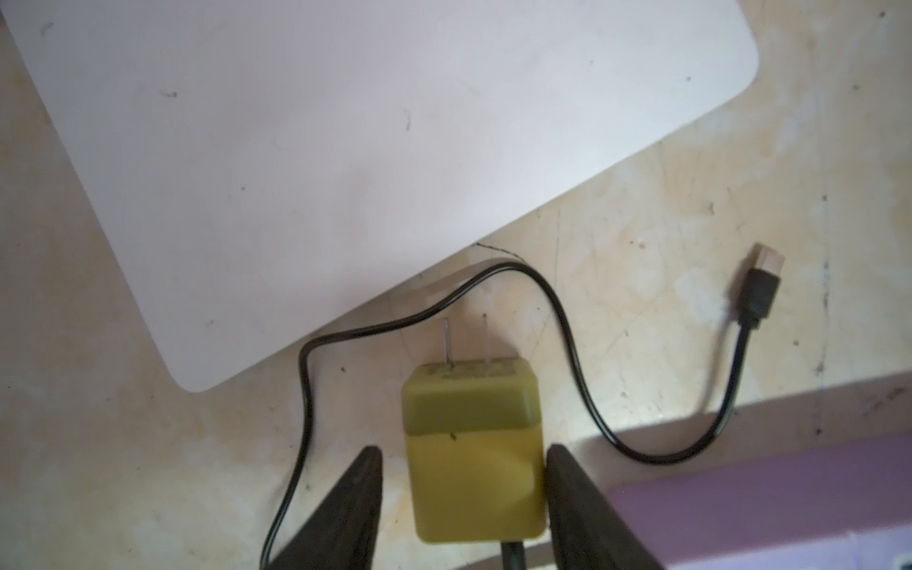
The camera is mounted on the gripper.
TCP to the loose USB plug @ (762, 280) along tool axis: 32 mm
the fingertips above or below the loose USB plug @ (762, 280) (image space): below
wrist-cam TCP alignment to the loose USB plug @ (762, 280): right by 100 mm, then up by 41 mm
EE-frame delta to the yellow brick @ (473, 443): right by 4 mm, then up by 11 mm, then back by 2 mm
